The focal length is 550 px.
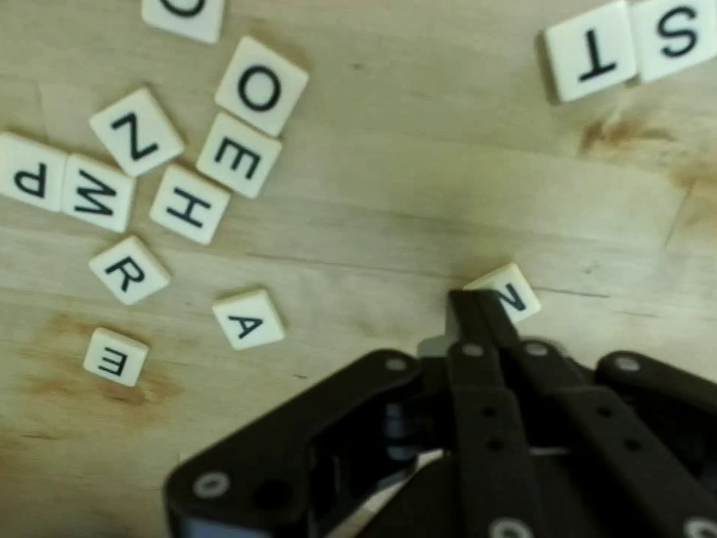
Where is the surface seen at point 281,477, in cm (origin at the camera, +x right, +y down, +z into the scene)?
(-1.2, 3.4, 8.8)

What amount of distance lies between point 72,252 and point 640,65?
0.564 ft

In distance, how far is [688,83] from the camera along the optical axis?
0.450 feet

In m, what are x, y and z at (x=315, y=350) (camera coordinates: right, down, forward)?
(-0.015, 0.028, 0.190)

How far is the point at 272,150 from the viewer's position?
0.150 meters

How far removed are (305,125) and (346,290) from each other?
0.054 meters

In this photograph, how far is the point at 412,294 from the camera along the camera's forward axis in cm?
17.6

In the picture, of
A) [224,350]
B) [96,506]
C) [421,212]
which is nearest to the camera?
[421,212]

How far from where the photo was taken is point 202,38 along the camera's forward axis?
0.137 metres

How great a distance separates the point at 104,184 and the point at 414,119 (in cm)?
9.0

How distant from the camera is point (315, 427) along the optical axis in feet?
0.324

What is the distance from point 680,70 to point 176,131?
13.2 cm

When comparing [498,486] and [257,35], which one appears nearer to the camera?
[498,486]

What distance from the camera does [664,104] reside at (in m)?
0.140

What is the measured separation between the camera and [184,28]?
13.6cm

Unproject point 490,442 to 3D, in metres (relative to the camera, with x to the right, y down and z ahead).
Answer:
(0.021, 0.028, 0.088)

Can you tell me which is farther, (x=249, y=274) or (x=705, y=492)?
(x=249, y=274)

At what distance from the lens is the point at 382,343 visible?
18.6cm

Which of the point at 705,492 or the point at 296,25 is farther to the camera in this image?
the point at 296,25

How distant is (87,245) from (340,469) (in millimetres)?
118

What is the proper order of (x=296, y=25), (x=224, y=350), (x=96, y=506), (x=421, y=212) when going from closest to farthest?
(x=296, y=25)
(x=421, y=212)
(x=224, y=350)
(x=96, y=506)

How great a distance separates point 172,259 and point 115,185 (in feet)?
0.095

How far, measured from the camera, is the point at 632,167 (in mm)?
149
